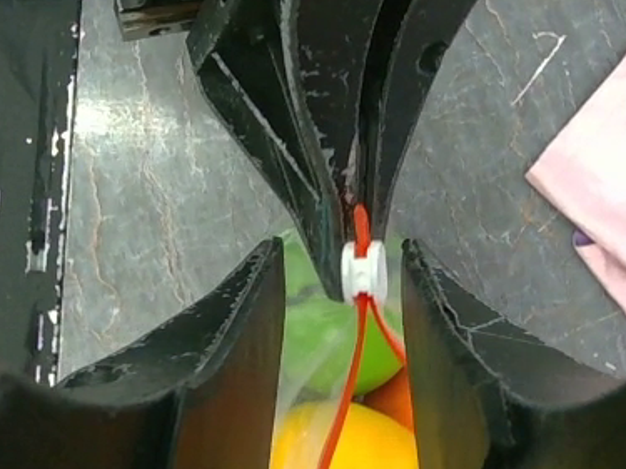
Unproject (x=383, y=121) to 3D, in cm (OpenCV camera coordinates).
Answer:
(1.7, -2.7, 15.2)

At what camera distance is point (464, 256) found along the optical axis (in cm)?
42.9

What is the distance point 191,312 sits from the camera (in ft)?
0.34

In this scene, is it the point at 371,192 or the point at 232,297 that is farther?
the point at 371,192

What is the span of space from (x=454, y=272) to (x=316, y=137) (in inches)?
11.78

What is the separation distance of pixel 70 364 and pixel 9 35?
0.673 feet

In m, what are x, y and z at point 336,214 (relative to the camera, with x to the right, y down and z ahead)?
(0.006, -0.005, 0.165)

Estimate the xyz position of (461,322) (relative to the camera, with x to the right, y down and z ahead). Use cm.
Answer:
(2.2, 1.3, 9.6)

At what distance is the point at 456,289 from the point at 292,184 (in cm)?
8.5

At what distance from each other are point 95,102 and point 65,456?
399mm

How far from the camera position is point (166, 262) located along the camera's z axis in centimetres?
40.9

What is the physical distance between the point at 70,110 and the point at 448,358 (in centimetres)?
37.5

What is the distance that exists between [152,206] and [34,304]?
0.09m

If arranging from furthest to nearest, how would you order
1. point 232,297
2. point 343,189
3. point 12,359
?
point 12,359 → point 343,189 → point 232,297

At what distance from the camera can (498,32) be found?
44.1cm

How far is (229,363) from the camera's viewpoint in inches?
3.31

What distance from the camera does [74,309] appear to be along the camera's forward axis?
1.318 ft

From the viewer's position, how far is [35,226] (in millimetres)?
402

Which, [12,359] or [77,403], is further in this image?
[12,359]

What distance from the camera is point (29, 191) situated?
0.40 metres

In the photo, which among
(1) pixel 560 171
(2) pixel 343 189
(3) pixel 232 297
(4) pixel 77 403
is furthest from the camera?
(1) pixel 560 171

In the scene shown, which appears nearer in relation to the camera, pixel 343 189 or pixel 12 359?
pixel 343 189

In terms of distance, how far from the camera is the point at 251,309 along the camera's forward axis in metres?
0.10
